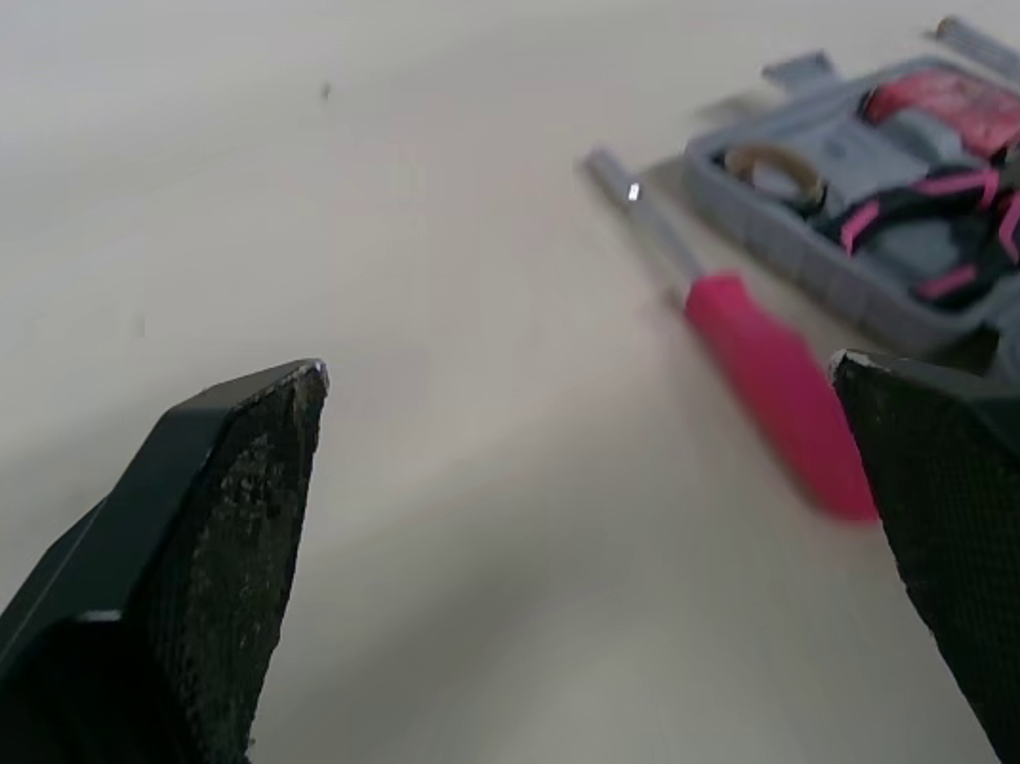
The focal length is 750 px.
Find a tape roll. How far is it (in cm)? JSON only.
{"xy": [742, 159], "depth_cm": 28.4}
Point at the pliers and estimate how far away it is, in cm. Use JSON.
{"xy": [1017, 193], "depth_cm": 28.5}
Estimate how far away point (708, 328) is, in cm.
22.7
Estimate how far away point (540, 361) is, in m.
0.21
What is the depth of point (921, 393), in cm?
8.3
